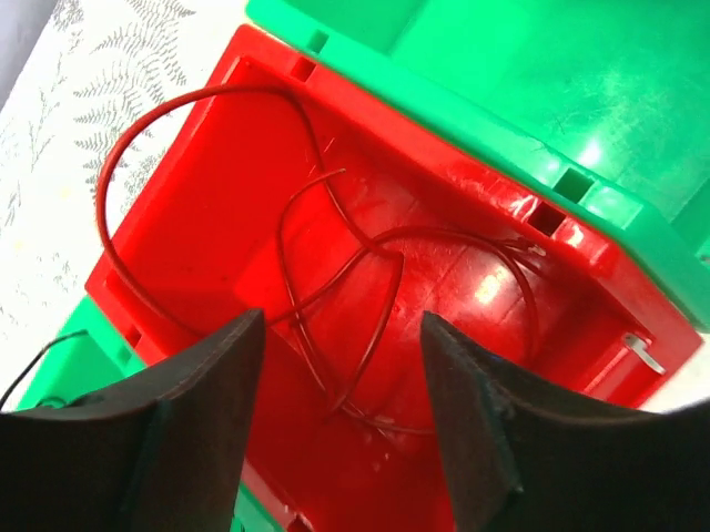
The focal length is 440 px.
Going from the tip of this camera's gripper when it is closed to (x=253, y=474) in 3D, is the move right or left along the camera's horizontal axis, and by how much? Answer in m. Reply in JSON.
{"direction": "left", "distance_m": 0.027}

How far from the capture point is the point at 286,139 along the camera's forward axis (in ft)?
0.61

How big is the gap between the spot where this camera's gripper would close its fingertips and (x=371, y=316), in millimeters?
55

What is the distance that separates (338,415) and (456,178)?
117 mm

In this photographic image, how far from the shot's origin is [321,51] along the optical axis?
14.0 centimetres

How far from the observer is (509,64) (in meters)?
0.19

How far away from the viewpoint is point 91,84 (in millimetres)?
300

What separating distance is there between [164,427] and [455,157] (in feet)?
0.31

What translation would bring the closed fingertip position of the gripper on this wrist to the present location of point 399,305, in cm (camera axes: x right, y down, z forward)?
(2.6, -0.2, 4.9)

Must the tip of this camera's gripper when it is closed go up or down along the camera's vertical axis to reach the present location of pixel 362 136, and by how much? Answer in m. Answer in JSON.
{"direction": "up", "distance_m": 0.062}

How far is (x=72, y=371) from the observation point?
17.9cm

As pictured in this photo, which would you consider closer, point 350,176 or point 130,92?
point 350,176

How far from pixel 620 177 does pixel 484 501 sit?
143 millimetres

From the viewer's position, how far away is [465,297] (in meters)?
0.19

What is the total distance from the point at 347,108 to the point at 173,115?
0.585 feet

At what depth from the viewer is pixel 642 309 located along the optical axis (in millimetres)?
116

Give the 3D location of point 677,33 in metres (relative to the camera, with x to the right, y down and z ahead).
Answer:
(0.127, -0.091, 0.165)

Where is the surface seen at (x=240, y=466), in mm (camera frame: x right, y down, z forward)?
(-29, 53, 116)

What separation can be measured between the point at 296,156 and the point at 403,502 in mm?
151

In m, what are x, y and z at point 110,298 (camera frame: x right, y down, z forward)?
(-0.090, 0.011, 0.164)

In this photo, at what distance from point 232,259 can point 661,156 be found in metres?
0.19

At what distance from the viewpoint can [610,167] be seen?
170mm

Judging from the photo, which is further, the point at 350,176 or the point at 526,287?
the point at 350,176

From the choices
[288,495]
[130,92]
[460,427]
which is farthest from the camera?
[130,92]

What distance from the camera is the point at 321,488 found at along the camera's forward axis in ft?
0.46

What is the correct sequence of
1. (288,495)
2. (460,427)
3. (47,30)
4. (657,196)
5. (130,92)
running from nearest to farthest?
(460,427) → (288,495) → (657,196) → (130,92) → (47,30)

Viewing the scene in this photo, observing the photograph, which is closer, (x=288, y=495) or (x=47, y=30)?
(x=288, y=495)
